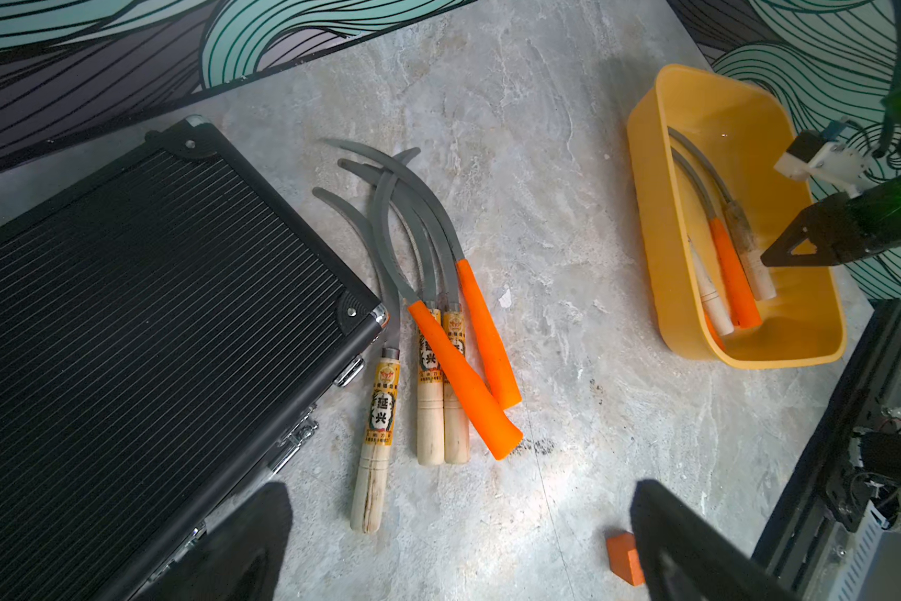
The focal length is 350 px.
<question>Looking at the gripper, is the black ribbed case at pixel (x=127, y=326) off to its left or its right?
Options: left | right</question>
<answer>left</answer>
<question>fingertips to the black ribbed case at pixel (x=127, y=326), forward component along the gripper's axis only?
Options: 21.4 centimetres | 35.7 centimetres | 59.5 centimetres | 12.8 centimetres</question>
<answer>12.8 centimetres</answer>
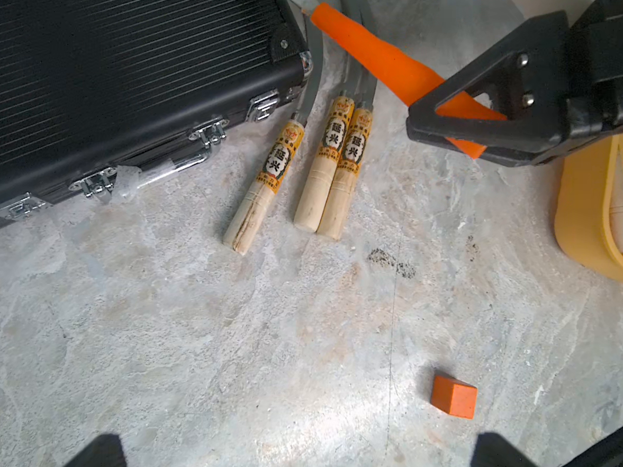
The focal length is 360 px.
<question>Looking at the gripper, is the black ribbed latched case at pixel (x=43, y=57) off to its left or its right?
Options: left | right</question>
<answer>left</answer>
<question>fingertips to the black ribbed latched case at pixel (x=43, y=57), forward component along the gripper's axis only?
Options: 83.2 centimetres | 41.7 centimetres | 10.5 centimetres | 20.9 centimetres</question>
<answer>20.9 centimetres</answer>
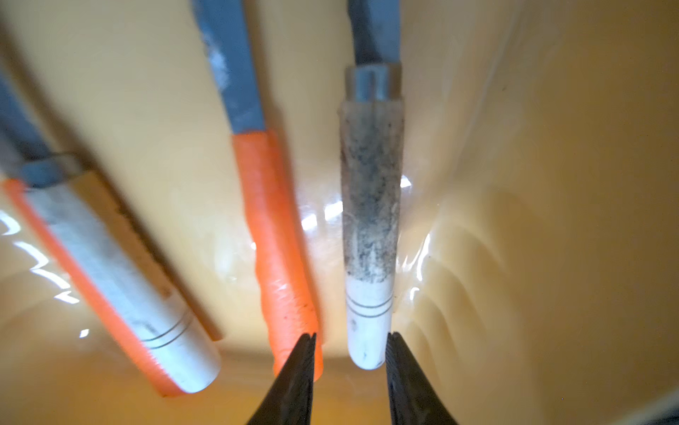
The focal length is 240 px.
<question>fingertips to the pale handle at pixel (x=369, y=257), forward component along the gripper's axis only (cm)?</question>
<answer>1.4 centimetres.</answer>
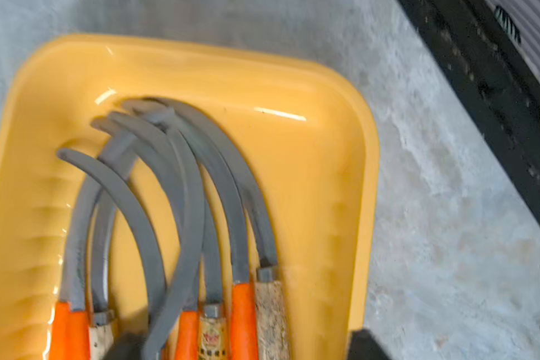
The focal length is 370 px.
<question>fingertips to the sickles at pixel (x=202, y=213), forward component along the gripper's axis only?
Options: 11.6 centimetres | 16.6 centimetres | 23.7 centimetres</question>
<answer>16.6 centimetres</answer>
